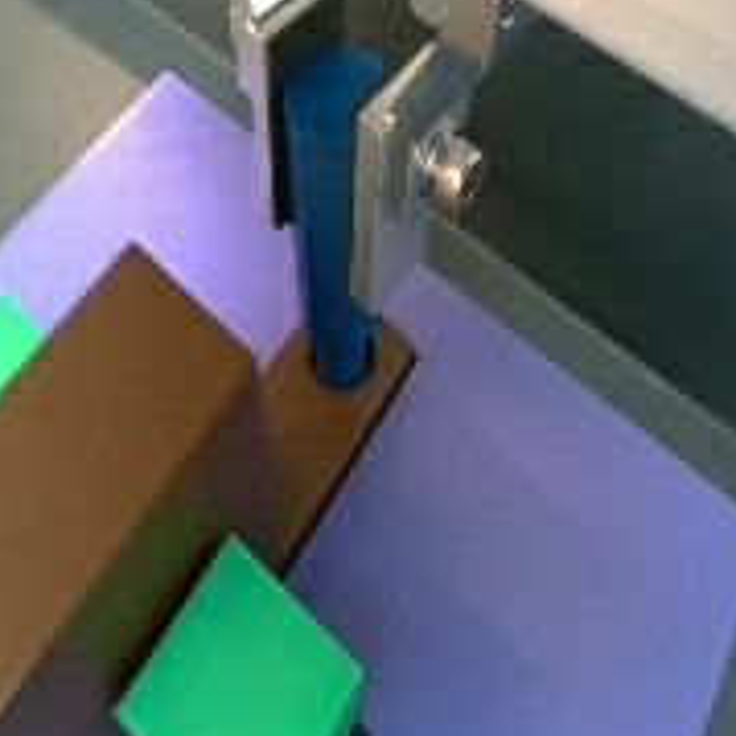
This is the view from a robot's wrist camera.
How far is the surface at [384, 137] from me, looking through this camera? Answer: 109 mm or so.
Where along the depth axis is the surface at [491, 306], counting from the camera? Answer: The surface at [491, 306] sits about 273 mm away.
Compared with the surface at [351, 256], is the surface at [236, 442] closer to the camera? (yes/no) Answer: Yes.
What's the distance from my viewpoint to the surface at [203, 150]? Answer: It's 226 mm away.
